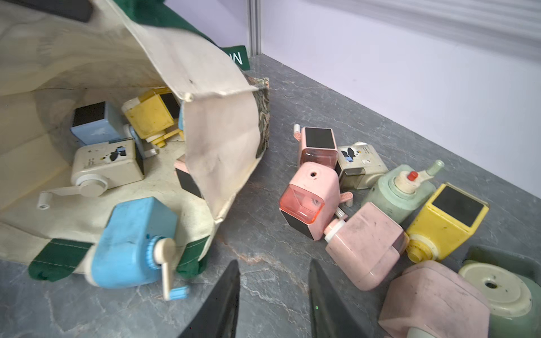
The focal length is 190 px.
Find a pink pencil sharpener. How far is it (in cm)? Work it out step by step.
Pixel: (369, 241)
Endpoints: (341, 268), (388, 216)
Span in the image = sqrt((388 - 341)^2 + (268 - 216)^2) = 70 px
True span ≈ 8.4 cm
Distance from the camera = focal length * true span / span in the image = 190 * 8.4 / 70 = 22.8 cm
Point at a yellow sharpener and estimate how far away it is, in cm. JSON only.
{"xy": [448, 221], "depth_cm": 21.0}
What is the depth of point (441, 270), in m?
0.18
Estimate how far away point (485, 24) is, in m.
0.30
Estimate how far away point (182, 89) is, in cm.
15.1
